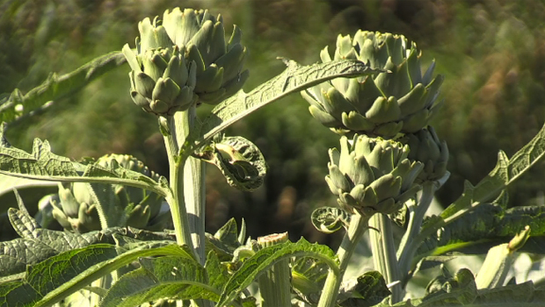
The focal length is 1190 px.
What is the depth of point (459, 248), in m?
1.066
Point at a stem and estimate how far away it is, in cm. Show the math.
Location: (195, 183)
Edges: (185, 111), (202, 264)
Apparent size = sqrt((202 - 185)^2 + (264 - 111)^2) = 154 px
True size: about 11.4 cm
Distance from the camera = focal length * true size / apparent size = 1190 * 11.4 / 154 = 88.1 cm
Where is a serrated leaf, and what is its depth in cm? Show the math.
Location: (276, 93)
Edges: (190, 137), (359, 61)
Apparent size = sqrt((359 - 190)^2 + (137 - 61)^2) = 185 px
True size: about 12.8 cm
Distance from the camera = focal length * true size / apparent size = 1190 * 12.8 / 185 = 82.3 cm
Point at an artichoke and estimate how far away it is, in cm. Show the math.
Location: (377, 91)
Edges: (307, 100), (442, 77)
Apparent size = sqrt((442 - 307)^2 + (100 - 77)^2) = 137 px
True size: about 11.3 cm
Distance from the camera = focal length * true size / apparent size = 1190 * 11.3 / 137 = 98.2 cm
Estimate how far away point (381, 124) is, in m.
0.973
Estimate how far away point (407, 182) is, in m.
0.871
